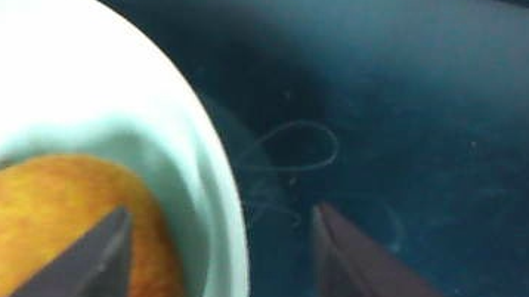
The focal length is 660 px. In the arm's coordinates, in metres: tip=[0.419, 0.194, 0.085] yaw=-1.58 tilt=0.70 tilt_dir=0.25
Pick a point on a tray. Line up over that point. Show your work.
Tray: pixel (478, 101)
Spot straight below the gripper: (224, 229)
Error right in the picture ≈ 0.056 m
Error up in the picture ≈ 0.034 m
Picture right, in the arm's axes = (cos(yaw), sin(yaw)) = (cos(-1.58), sin(-1.58)) = (-0.009, -1.000)
Picture up, in the arm's axes = (-sin(yaw), cos(yaw)) = (1.000, -0.009)
Move = error right · picture right + error up · picture up = 0.056 · (-0.009, -1.000) + 0.034 · (1.000, -0.009) = (0.033, -0.056) m
Target = tip + move = (0.419, 0.194) + (0.033, -0.056) = (0.452, 0.138) m
Distance to move = √(0.033² + (-0.056)²) = 0.065 m
Lined up already (within 0.02 m)? 0.065 ≥ 0.02, so no
